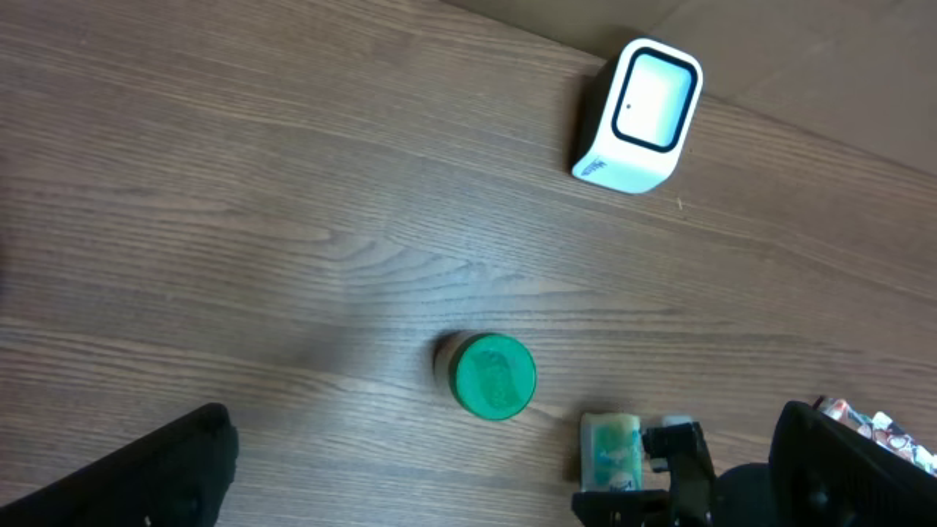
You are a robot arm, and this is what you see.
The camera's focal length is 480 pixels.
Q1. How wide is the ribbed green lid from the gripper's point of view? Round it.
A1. Roughly 7 centimeters.

